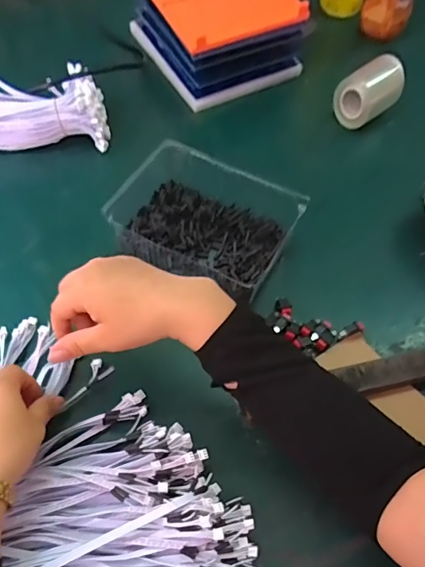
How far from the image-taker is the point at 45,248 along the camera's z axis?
56.1 cm

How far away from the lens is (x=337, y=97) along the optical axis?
0.722 m

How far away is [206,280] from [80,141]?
1.310ft

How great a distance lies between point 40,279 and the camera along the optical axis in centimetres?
52.4

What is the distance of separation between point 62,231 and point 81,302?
0.820ft

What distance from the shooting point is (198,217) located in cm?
57.8

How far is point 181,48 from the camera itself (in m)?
0.714

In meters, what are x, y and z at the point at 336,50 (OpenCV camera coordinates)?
(0.182, -0.322, 0.883)

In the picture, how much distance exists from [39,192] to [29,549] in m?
0.461

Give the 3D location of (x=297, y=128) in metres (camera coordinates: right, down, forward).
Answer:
(0.111, -0.187, 0.755)

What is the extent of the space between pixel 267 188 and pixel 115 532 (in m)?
0.394

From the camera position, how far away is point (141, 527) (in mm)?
326

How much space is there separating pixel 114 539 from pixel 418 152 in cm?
64.7

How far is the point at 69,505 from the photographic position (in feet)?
1.134

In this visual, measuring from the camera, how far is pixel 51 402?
394 millimetres

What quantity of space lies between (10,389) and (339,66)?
73.1cm

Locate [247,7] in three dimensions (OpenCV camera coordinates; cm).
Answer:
(3.6, -31.6, 73.1)

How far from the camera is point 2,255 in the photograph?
0.554 m
